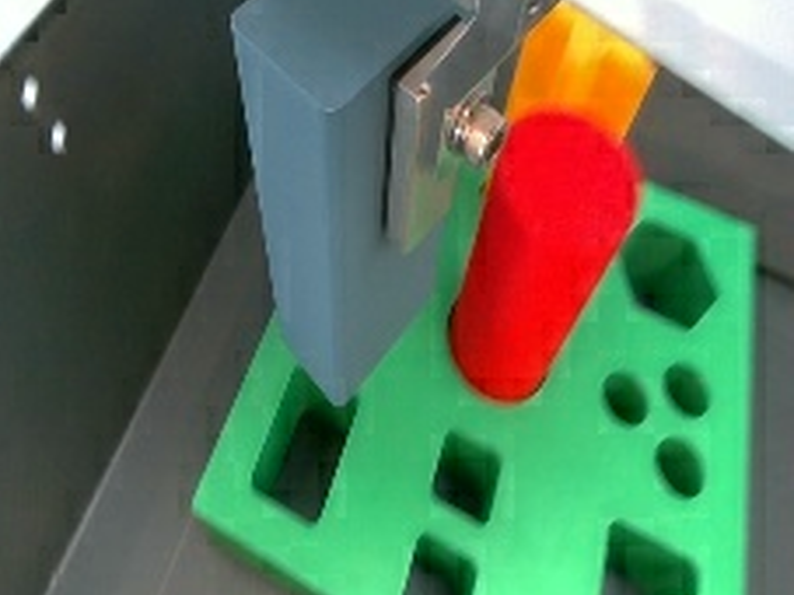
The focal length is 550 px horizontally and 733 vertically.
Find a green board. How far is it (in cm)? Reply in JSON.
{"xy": [571, 544], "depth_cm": 23.8}
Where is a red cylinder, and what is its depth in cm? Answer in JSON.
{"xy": [561, 197], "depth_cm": 19.1}
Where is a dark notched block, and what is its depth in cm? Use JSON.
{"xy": [320, 50], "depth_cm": 11.1}
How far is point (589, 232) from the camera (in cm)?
18.4
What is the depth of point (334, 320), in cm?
14.8
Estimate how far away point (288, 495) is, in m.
0.292
